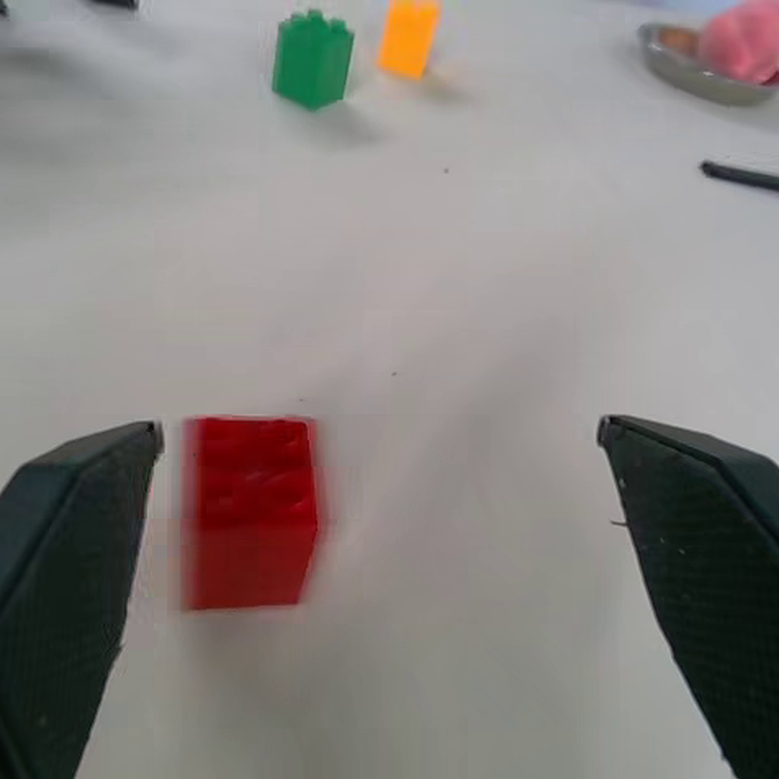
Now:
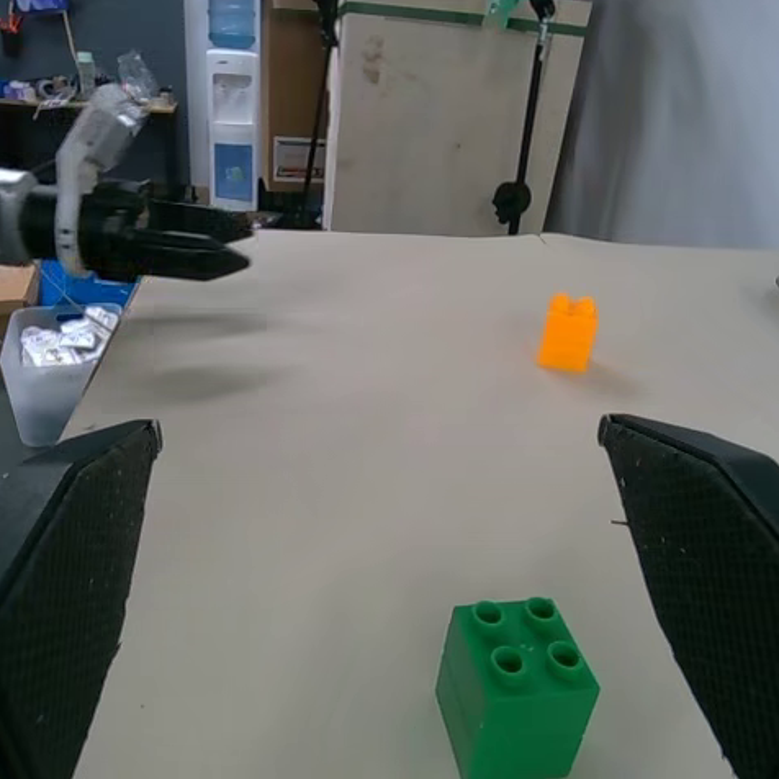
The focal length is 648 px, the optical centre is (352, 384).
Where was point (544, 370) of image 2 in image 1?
[384, 70]
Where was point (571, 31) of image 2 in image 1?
out of view
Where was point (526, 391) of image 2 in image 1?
[360, 84]
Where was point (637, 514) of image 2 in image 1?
on the gripper
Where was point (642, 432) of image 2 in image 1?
on the gripper
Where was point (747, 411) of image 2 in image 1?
[557, 125]
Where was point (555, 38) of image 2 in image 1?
out of view
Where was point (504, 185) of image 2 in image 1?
out of view
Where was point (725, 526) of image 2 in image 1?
on the gripper
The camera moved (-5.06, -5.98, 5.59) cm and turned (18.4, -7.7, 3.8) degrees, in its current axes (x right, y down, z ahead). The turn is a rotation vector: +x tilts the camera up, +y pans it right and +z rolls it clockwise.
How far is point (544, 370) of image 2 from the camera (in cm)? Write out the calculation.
Same point in image 1: (384, 70)
Lens distortion: small
Corrected for the turn = (384, 70) rotated by (-18.4, 7.7, -3.8) degrees = (453, 293)
Disparity in x = 453 − 544 = -91 px
Pixels from centre = 453 − 352 = 101 px
Depth = (focal length × move right − pixels from centre × move ahead) / disparity = (648 × (-5.06) − 101 × 5.59) / (-91) = (-3278.88 − 564.59) / (-91) = -3843.47 / (-91) = 42.2 cm
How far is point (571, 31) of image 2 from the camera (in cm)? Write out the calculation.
Same point in image 1: out of view, so can't triangulate
Depth ≈ 125.0 cm
